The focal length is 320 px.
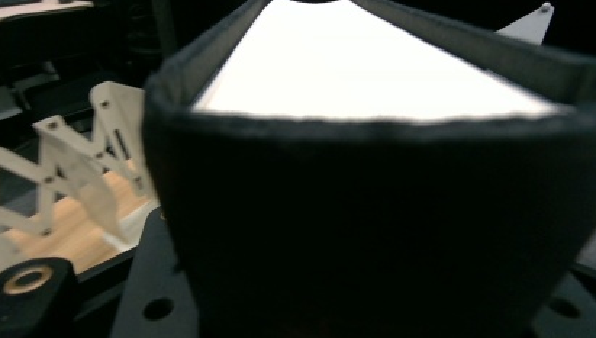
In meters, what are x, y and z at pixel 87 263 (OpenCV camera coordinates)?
(-0.239, 0.107, 0.353)

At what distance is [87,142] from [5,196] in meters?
1.576

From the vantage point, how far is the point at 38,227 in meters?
0.333

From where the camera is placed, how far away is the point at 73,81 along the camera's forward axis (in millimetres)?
1437

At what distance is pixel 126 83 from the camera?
1463 mm

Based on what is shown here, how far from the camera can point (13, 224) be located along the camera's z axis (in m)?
0.312

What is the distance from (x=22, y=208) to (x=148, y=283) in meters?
1.784

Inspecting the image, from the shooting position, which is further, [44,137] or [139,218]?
[139,218]

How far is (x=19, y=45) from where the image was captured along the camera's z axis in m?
1.054

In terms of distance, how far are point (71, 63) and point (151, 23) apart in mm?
463

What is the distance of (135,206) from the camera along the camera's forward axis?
0.428 m

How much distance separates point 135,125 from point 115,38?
1.212m

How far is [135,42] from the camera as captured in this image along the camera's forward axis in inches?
66.28

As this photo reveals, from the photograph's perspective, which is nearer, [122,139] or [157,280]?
[157,280]

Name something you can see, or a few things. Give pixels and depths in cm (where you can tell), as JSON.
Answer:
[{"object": "black book", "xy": [364, 190]}, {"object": "rack", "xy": [76, 161], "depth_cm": 29.0}]

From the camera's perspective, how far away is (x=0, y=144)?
68.60 inches

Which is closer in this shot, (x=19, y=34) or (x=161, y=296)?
(x=161, y=296)

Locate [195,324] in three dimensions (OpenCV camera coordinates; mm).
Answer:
(-17, 26, 52)
